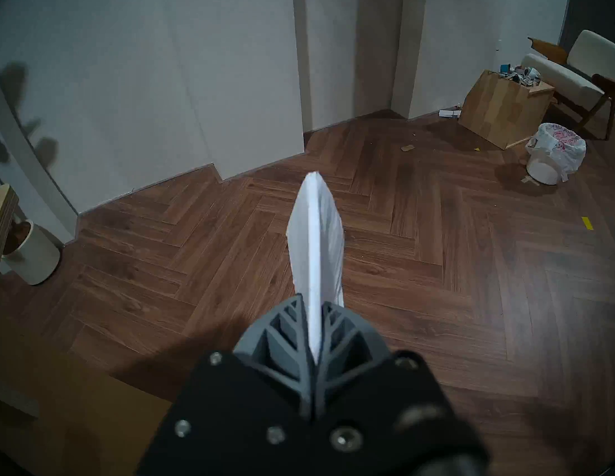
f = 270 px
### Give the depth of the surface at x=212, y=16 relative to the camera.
That's 899 mm.

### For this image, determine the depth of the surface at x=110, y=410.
Roughly 345 mm.

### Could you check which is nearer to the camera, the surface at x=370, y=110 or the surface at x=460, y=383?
It looks like the surface at x=460, y=383 is nearer.

